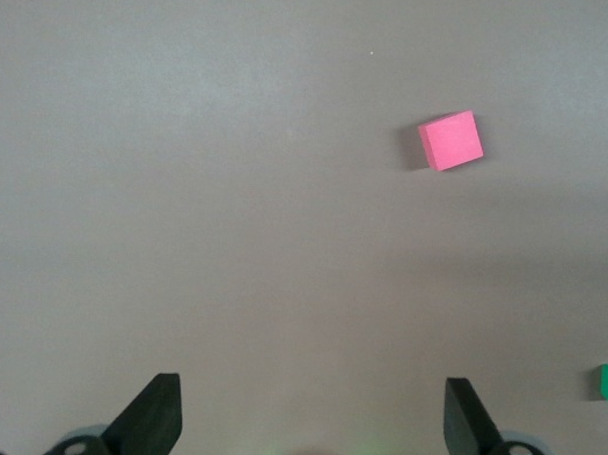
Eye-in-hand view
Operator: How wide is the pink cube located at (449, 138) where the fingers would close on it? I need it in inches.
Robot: 2.5 in
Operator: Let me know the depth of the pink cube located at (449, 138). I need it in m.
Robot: 0.555 m
